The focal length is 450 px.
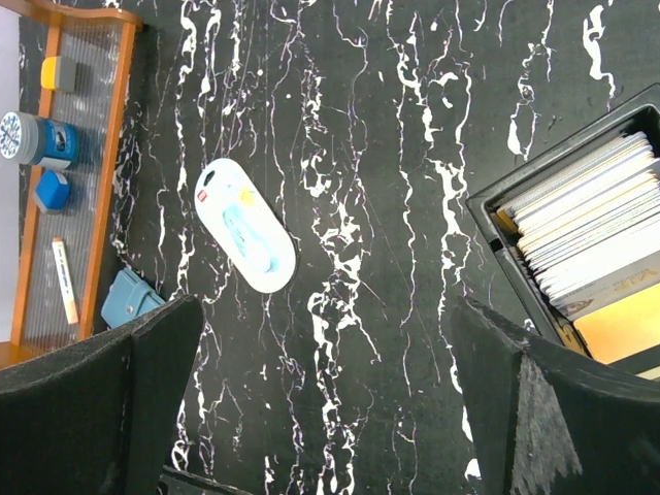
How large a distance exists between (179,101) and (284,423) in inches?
15.15

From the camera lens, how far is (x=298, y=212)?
1.459 feet

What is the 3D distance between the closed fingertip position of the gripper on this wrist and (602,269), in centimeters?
20.0

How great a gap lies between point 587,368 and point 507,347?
0.061 ft

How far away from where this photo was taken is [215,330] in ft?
1.644

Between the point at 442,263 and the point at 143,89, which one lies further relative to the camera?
the point at 143,89

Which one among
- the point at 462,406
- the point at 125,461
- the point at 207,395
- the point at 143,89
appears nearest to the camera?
the point at 125,461

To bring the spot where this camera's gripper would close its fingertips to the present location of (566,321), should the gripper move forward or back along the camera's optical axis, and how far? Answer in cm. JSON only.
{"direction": "forward", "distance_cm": 15.6}

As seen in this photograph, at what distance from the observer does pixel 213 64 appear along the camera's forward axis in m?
0.511

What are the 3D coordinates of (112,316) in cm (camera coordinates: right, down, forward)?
(-27.5, 8.7, 57.5)

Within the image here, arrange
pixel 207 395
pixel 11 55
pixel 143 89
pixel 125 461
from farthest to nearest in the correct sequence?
pixel 11 55
pixel 143 89
pixel 207 395
pixel 125 461

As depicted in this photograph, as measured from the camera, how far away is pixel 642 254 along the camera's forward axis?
0.251 m

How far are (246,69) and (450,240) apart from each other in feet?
0.952

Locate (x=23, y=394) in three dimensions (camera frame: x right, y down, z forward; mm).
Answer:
(-48, 23, 70)

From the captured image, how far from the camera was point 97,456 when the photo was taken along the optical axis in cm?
8.7

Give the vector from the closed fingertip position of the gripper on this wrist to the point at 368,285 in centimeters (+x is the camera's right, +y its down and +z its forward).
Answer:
(3.7, 1.5, 25.3)

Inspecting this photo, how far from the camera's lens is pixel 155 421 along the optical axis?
0.113 m

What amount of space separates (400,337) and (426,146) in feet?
0.541

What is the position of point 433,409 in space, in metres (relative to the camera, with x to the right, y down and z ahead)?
(0.087, 0.136, 0.369)

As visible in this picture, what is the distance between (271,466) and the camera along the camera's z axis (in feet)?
1.498

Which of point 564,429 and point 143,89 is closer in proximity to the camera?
point 564,429

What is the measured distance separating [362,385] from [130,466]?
0.322 metres

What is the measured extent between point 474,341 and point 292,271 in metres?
0.332

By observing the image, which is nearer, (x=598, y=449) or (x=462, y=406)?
(x=598, y=449)

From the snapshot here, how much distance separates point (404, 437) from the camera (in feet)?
1.251

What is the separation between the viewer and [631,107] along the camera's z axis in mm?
237

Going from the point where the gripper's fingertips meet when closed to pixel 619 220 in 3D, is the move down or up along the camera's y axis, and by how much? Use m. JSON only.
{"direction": "up", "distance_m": 0.035}
